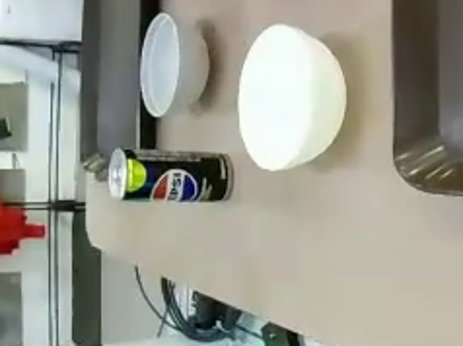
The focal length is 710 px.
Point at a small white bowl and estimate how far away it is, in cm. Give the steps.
Position in the image: (174, 69)
Endpoints: (175, 22), (175, 111)
Apparent size = 111 - 22 = 89 px
Physical size ~ 9.4 cm
Distance from the camera = focal length * physical size / apparent size = 710 * 9.4 / 89 = 75.0 cm
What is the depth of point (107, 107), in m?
1.048
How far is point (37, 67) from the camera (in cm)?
406.9
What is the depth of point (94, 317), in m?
4.478
